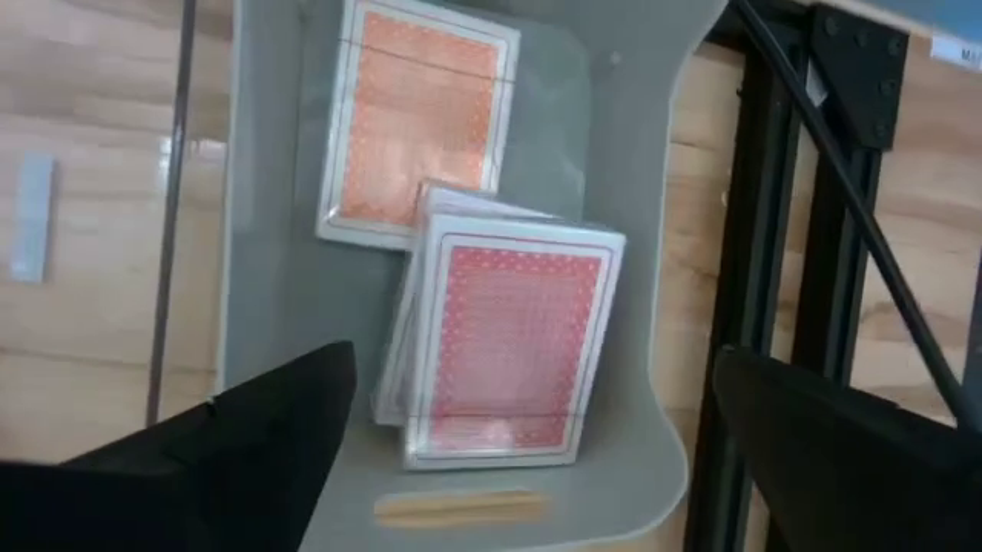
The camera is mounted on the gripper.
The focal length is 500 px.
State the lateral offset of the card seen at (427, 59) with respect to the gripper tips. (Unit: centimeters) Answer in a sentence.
The lateral offset of the card seen at (427, 59) from the gripper fingertips is 3.5 centimeters left.

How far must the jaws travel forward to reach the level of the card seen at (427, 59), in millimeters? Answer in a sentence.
The forward distance from the fingertips along the gripper's axis to the card seen at (427, 59) is 105 millimeters.

